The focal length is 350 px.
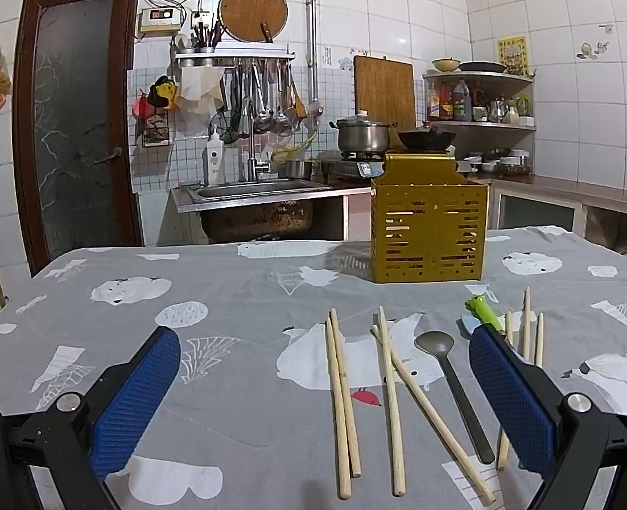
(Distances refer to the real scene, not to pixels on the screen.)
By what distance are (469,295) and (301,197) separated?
88.1 cm

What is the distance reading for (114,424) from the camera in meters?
0.07

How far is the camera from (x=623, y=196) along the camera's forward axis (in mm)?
1135

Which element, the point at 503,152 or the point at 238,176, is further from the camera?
the point at 503,152

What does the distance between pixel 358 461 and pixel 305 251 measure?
1.365ft

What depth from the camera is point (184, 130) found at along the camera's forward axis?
150.2cm

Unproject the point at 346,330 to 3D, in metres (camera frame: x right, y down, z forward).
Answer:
(0.032, 0.075, 0.342)

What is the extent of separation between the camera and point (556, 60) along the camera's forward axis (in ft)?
4.97

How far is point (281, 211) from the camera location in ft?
4.22

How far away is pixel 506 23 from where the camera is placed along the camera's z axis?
1.75 metres

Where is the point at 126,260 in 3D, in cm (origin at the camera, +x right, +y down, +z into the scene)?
(-31.6, 1.4, 53.7)

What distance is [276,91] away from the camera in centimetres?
158.3

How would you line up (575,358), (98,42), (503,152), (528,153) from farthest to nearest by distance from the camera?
(503,152) → (528,153) → (98,42) → (575,358)

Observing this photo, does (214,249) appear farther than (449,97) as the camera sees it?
No

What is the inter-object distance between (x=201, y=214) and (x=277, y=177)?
53.1 centimetres

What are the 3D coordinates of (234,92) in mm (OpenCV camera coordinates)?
(-377, -760, 1506)

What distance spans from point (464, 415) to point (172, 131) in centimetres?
163.2

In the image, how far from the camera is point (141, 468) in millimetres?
171

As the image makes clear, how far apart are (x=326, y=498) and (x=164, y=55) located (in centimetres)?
174.5

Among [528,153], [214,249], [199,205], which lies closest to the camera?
[214,249]

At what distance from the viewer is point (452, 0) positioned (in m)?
1.92

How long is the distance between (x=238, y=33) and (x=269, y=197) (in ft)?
3.14

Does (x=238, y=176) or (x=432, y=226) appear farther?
(x=238, y=176)
